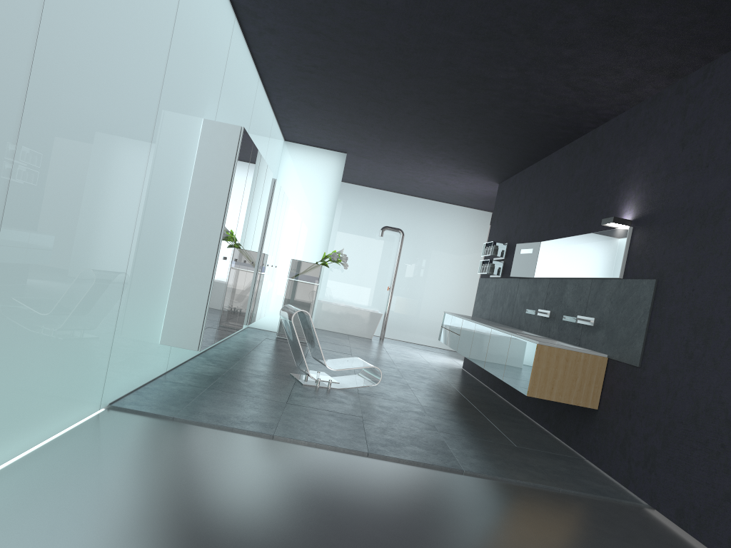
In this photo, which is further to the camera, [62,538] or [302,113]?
[302,113]

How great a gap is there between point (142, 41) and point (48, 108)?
1285mm

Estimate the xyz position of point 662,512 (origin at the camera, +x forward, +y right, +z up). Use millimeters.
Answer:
(4905, 2299, -1744)

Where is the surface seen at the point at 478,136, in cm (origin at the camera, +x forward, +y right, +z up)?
(943, 169, 225)

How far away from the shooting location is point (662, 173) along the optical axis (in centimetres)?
599

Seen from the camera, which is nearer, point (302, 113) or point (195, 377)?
point (195, 377)

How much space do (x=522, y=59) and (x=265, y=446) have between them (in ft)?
14.5

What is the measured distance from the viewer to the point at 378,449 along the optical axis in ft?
17.1

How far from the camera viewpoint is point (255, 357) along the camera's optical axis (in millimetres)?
8831

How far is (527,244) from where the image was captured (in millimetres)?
9645

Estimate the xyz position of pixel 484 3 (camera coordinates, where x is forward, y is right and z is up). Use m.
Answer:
(5.24, 0.98, 2.36)

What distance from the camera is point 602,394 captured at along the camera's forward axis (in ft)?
20.7

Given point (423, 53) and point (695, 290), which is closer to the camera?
point (695, 290)

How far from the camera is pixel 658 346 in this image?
5.44 metres

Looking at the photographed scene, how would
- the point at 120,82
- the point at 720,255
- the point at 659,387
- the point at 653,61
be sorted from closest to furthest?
the point at 120,82 → the point at 720,255 → the point at 659,387 → the point at 653,61

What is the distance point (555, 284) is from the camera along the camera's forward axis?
8262 mm

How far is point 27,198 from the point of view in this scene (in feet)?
10.2

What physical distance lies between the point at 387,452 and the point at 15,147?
11.5 ft

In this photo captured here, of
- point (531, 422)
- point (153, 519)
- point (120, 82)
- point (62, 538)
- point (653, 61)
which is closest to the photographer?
point (62, 538)

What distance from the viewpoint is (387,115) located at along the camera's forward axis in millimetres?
9243

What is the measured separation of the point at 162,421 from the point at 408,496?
198 cm

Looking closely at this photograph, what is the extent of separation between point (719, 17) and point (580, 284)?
3.34 meters

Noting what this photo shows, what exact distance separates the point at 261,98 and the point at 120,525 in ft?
23.6
